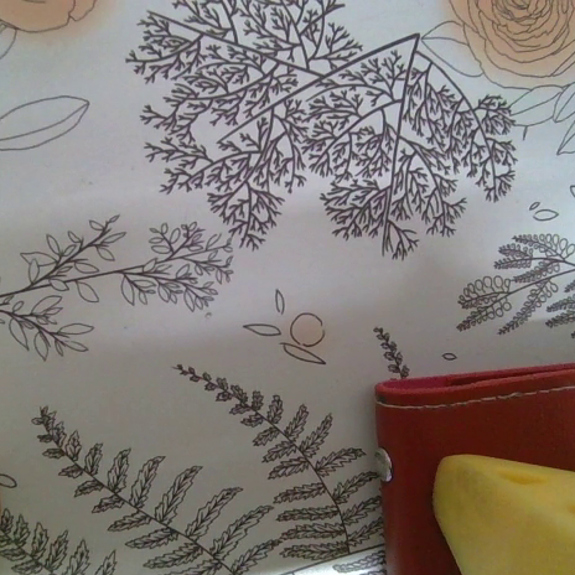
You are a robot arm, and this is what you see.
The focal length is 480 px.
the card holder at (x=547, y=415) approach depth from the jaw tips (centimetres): 0.6
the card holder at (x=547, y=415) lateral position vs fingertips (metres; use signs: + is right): +0.063
